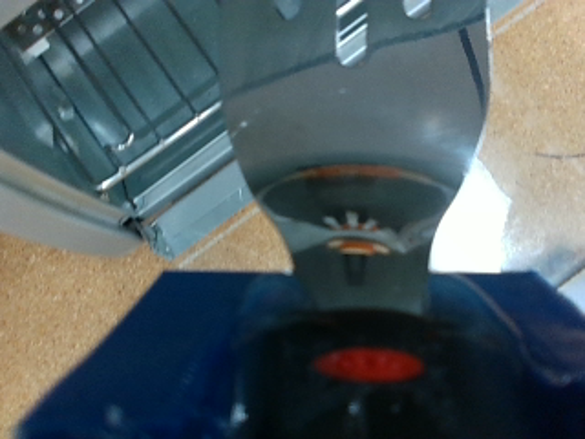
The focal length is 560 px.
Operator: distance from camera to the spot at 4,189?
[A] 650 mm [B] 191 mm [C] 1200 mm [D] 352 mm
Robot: B
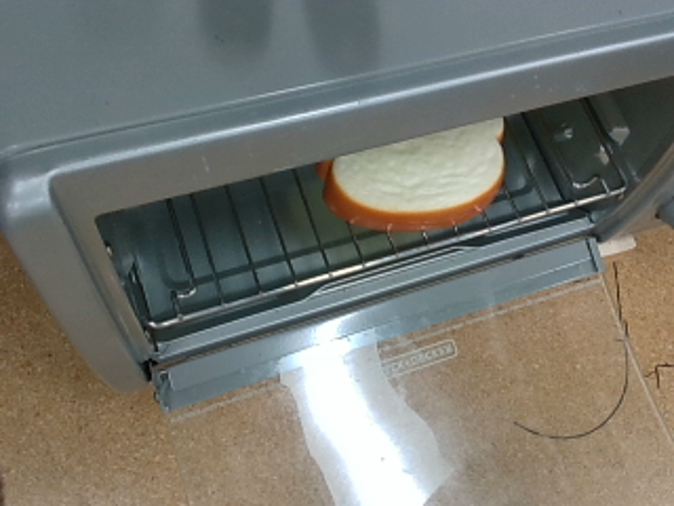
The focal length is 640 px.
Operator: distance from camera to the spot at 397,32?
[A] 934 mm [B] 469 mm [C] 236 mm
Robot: C
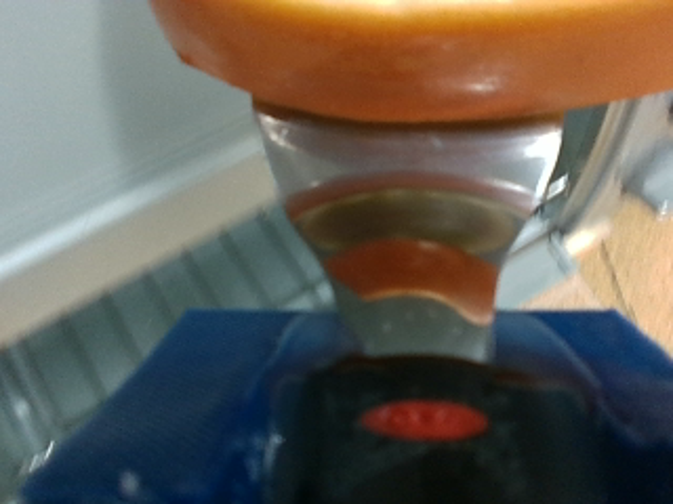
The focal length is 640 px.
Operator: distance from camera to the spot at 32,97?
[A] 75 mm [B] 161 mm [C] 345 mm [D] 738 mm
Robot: B
